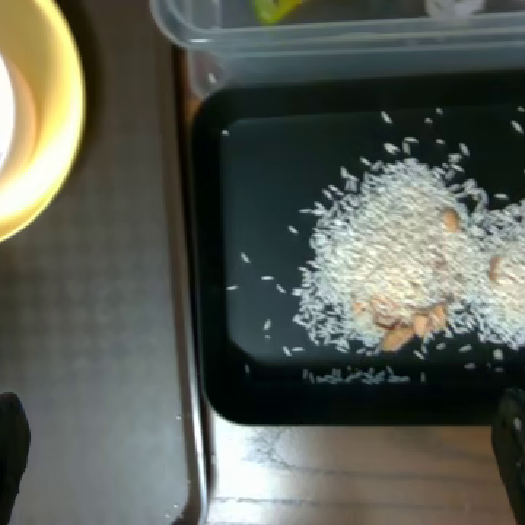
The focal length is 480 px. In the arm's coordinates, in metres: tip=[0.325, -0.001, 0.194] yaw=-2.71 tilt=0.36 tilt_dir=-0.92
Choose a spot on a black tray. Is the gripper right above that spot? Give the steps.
Black tray: at (279, 133)
Going straight down, the gripper lands at: (279, 291)
Error right in the image ≈ -0.001 m
Error up in the image ≈ 0.096 m
Image right, in the arm's axes = (cos(yaw), sin(yaw)) = (cos(-2.71), sin(-2.71)) = (-0.908, -0.418)
Image up, in the arm's axes = (-sin(yaw), cos(yaw)) = (0.418, -0.908)
Move = error right × image right + error up × image up = -0.001 × (-0.908, -0.418) + 0.096 × (0.418, -0.908) = (0.041, -0.087) m
Target = tip + move = (0.325, -0.001) + (0.041, -0.087) = (0.366, -0.088) m
Length of the move = √(0.041² + (-0.087)²) = 0.096 m
Lined up (within 0.02 m)? 0.096 ≥ 0.02, so no
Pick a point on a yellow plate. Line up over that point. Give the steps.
Yellow plate: at (26, 28)
Going straight down, the gripper lands at: (279, 291)
Error right in the image ≈ -0.154 m
Error up in the image ≈ 0.160 m
Image right, in the arm's axes = (cos(yaw), sin(yaw)) = (cos(-2.71), sin(-2.71)) = (-0.908, -0.418)
Image up, in the arm's axes = (-sin(yaw), cos(yaw)) = (0.418, -0.908)
Move = error right × image right + error up × image up = -0.154 × (-0.908, -0.418) + 0.160 × (0.418, -0.908) = (0.207, -0.081) m
Target = tip + move = (0.325, -0.001) + (0.207, -0.081) = (0.532, -0.082) m
Length of the move = √(0.207² + (-0.081)²) = 0.222 m
Lined up before the move (within 0.02 m)? 0.222 ≥ 0.02, so no
